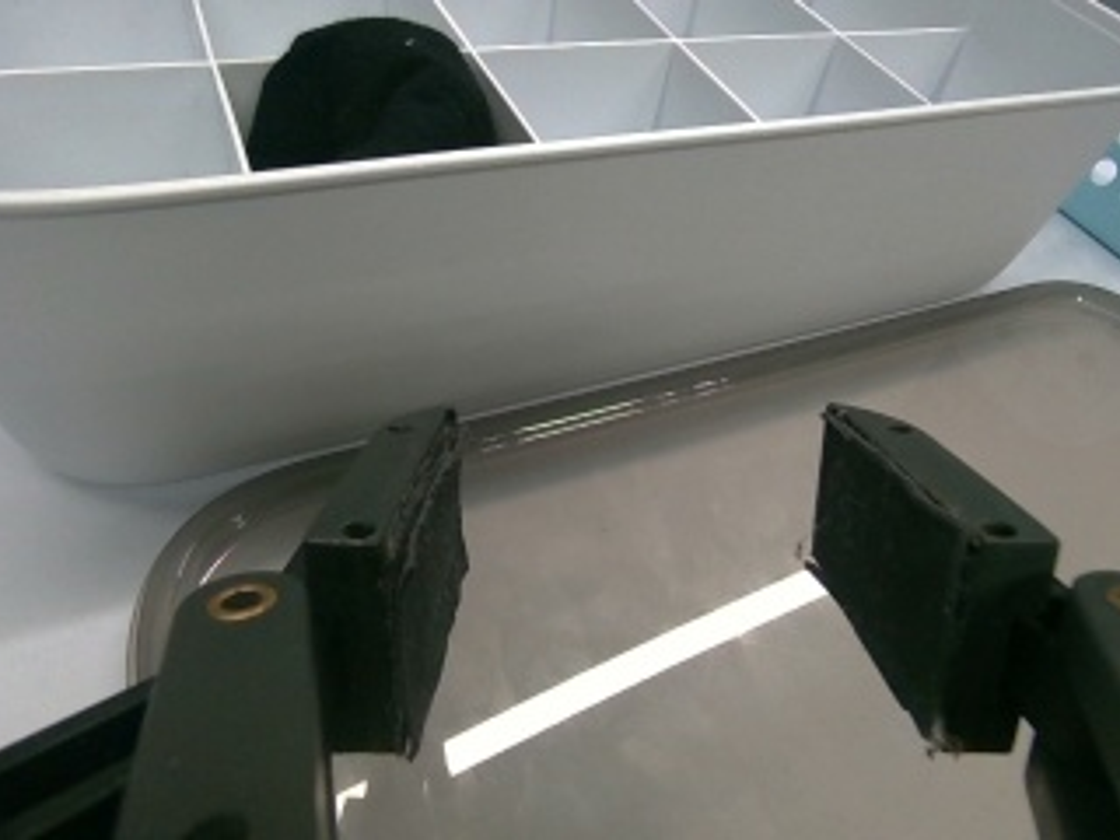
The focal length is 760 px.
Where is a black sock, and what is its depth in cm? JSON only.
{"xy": [365, 85], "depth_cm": 16.0}
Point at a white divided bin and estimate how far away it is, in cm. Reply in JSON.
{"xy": [554, 264], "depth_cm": 15.1}
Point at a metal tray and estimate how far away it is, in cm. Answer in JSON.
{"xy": [1118, 421], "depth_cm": 22.3}
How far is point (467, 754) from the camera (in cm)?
13.7
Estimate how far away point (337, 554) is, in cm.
7.0
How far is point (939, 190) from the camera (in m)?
0.187
